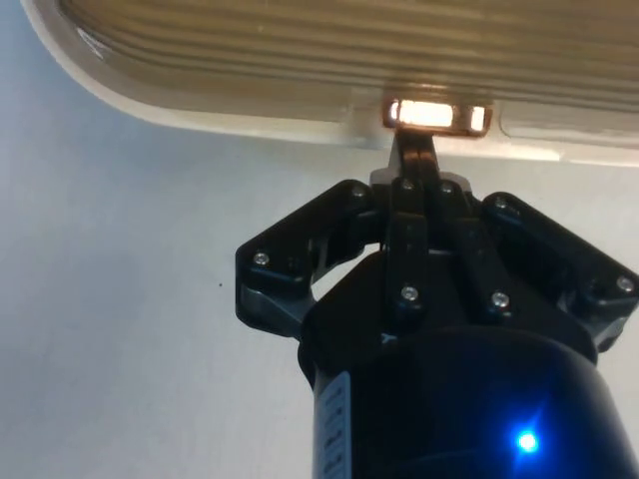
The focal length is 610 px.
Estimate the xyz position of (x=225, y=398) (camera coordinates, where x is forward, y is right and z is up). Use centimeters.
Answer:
(49.0, -7.7, -12.0)

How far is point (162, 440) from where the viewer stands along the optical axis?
19.60 inches

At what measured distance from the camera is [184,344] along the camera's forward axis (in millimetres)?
473

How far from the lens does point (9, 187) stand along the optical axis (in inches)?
16.79

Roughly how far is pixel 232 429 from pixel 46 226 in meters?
0.215

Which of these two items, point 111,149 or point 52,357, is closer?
point 111,149

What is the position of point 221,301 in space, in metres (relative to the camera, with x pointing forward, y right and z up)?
(0.464, -0.077, -0.040)

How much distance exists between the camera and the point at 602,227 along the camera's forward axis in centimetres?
46.7

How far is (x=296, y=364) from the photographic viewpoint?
0.486m

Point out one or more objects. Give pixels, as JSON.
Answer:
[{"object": "small handle", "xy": [435, 115]}]

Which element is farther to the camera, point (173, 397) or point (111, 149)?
point (173, 397)

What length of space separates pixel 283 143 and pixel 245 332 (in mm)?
150

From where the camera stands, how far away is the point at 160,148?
0.426 m

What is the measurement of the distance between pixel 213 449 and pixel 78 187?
0.237 metres

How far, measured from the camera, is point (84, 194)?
43.1 centimetres

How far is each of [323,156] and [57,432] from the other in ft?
1.001

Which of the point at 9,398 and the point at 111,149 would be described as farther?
the point at 9,398

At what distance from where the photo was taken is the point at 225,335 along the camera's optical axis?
473 millimetres
